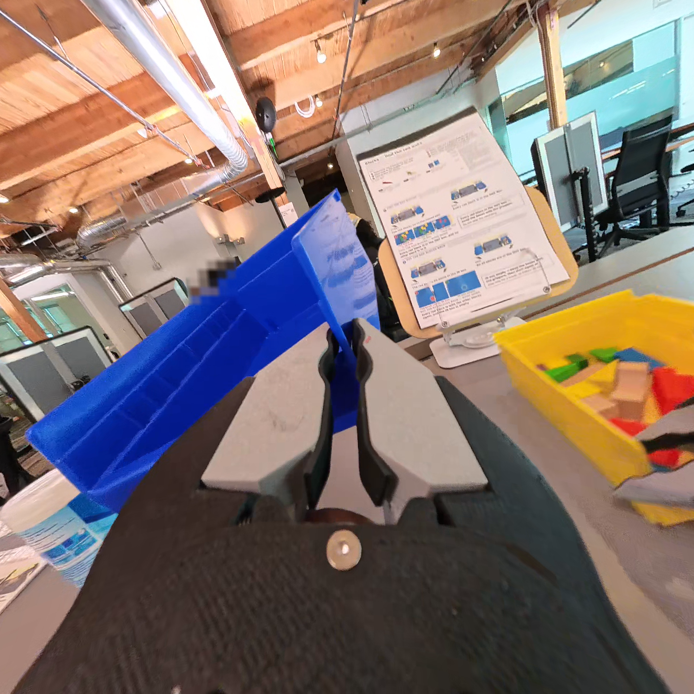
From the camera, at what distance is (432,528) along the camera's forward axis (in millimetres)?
53

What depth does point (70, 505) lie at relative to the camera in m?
0.34

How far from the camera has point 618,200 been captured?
96.06 inches

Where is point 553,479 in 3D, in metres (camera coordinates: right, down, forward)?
(0.244, 0.156, 0.343)

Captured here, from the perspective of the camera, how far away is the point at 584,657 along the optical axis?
3.9 cm

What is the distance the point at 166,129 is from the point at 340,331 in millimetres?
5871

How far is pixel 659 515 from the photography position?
0.852ft

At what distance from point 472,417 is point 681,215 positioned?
4718mm

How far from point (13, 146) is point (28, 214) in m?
1.69

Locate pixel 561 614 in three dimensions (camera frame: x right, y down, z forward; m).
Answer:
(0.032, 0.040, 0.043)

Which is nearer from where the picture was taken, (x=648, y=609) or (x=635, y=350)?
(x=648, y=609)

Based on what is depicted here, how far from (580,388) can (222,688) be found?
0.51m

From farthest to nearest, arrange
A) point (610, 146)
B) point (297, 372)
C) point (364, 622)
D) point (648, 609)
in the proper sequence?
point (610, 146) → point (648, 609) → point (297, 372) → point (364, 622)

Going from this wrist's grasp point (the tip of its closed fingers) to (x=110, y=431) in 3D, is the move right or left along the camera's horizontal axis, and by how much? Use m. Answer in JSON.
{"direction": "left", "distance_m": 0.159}

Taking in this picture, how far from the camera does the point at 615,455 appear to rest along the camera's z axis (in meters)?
0.28

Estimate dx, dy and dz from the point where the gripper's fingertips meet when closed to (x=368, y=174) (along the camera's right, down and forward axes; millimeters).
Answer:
(50, -387, 525)

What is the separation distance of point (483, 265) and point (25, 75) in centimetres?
447.0

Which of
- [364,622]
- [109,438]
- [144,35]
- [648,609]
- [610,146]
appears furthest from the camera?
[610,146]

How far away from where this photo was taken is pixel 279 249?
371 mm

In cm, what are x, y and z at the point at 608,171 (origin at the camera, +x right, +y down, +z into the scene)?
(232.5, -155.5, 258.5)

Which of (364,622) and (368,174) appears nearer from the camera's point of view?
(364,622)

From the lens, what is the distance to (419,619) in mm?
42

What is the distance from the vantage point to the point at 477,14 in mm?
4302

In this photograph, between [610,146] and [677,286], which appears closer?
[677,286]

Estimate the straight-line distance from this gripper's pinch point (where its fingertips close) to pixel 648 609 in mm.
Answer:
329

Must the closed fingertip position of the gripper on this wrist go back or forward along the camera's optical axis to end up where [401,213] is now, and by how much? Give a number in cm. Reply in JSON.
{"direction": "forward", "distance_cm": 47.8}

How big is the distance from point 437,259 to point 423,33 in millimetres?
5904
